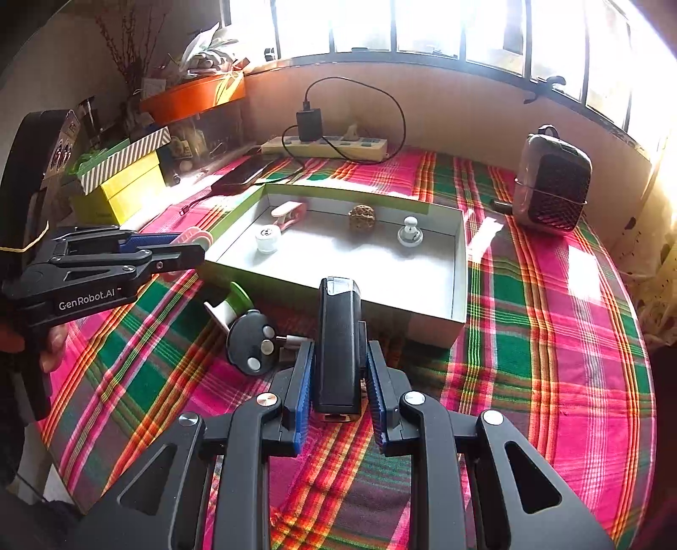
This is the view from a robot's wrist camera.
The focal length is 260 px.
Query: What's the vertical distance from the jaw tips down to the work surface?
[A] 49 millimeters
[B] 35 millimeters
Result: [A] 49 millimeters
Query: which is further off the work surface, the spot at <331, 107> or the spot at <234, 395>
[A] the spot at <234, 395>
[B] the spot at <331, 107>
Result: [B] the spot at <331, 107>
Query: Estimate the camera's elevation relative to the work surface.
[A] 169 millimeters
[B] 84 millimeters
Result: [A] 169 millimeters
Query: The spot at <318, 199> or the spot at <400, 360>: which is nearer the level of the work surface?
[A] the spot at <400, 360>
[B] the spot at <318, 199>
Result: [A] the spot at <400, 360>
